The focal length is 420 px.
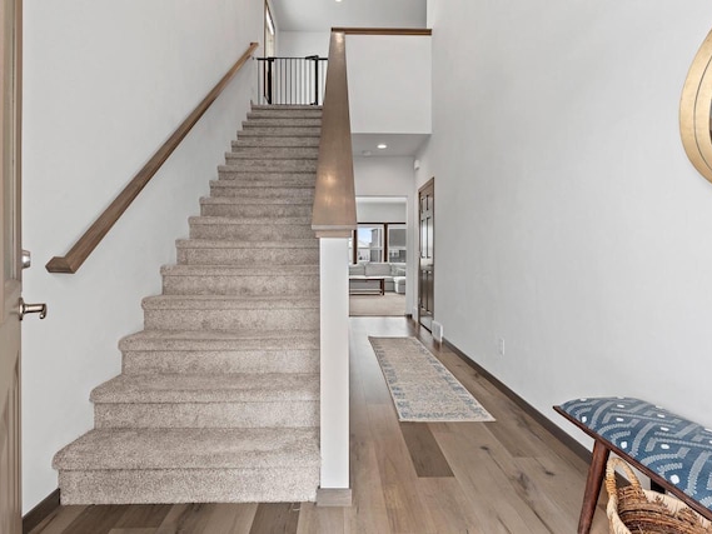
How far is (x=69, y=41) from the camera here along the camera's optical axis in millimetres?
1651

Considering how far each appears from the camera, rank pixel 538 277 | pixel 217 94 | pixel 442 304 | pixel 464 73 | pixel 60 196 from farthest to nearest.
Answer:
pixel 442 304 > pixel 464 73 > pixel 217 94 > pixel 538 277 > pixel 60 196

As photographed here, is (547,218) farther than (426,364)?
No

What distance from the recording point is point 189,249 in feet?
9.31

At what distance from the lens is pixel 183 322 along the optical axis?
2.33 meters

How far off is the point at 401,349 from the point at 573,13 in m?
3.17

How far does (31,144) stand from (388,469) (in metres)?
1.95

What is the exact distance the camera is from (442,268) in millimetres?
4789

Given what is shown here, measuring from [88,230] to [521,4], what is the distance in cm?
290

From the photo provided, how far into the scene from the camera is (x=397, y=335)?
17.0ft

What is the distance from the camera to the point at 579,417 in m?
1.46

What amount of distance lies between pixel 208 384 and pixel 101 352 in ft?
1.69

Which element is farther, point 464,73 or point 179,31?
point 464,73

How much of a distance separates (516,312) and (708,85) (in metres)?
1.67

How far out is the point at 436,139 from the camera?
5.02 m

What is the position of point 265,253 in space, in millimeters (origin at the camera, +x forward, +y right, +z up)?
(2860, -620, 95)

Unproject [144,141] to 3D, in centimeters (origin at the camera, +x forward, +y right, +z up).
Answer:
(232, -119, 70)

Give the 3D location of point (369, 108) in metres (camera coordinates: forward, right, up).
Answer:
(5.24, 0.17, 1.99)

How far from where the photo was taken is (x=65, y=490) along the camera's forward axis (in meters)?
1.61

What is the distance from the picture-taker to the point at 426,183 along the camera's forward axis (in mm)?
5608

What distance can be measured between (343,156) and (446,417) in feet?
5.50

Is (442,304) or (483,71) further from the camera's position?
(442,304)

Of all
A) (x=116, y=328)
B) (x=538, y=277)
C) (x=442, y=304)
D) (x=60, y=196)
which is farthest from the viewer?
(x=442, y=304)
